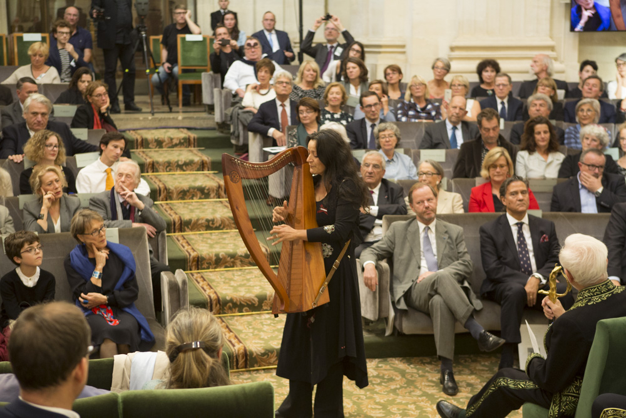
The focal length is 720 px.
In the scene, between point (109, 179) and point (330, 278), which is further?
point (109, 179)

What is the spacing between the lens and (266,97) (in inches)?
269

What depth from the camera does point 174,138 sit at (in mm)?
7125

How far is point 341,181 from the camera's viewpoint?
2949mm

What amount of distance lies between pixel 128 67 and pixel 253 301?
16.8ft

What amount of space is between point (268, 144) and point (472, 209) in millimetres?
2079

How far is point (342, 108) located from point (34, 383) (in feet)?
17.4

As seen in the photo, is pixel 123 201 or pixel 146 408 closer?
pixel 146 408

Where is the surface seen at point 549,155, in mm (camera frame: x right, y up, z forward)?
(1843, 414, 5586)

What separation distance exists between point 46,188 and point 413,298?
2200mm

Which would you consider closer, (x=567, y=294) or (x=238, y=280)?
(x=567, y=294)

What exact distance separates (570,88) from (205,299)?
572 cm

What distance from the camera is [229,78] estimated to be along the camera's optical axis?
744cm

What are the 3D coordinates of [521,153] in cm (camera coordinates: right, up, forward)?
(161, 43, 557)

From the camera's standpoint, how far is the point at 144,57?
8.94m

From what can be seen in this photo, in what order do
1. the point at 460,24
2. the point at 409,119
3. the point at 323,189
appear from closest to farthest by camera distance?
the point at 323,189 < the point at 409,119 < the point at 460,24

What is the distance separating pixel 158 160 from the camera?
6512 millimetres

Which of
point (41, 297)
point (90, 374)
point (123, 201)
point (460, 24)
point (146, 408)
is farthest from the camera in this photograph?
point (460, 24)

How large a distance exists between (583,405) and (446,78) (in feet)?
20.9

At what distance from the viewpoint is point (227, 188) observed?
2.34m

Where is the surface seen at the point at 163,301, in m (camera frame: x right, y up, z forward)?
(-0.82, -0.50, 3.92)

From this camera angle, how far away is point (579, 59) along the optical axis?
29.8 ft

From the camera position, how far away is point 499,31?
27.8ft
